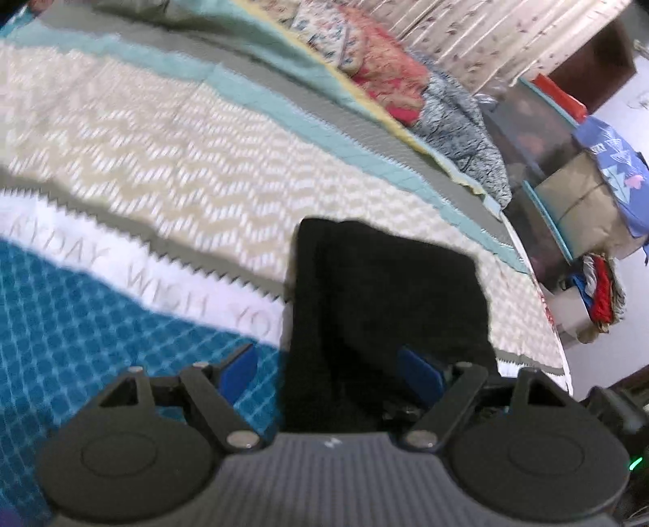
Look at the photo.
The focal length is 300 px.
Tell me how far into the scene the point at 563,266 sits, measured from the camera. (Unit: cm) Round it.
81 centimetres
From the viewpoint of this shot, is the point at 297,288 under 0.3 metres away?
yes
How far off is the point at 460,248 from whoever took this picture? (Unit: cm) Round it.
51 centimetres
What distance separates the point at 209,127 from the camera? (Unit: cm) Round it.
29 centimetres
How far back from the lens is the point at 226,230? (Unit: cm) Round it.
24 centimetres
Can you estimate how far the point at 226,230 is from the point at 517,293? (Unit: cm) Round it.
62 centimetres
